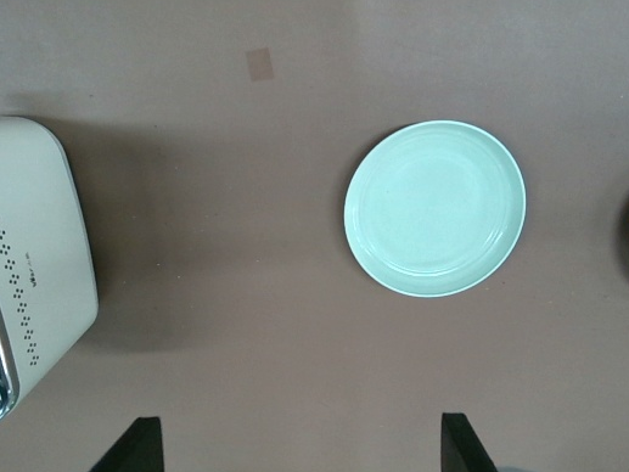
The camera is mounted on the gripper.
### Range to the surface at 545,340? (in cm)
58.3 centimeters from the camera.

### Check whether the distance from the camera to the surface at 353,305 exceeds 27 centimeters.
Yes

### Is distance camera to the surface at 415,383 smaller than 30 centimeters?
No

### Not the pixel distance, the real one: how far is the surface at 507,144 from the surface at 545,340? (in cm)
Estimated: 25.8 centimeters.

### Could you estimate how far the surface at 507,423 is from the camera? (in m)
The depth is 0.624 meters.

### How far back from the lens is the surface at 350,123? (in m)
About 0.503 meters from the camera.

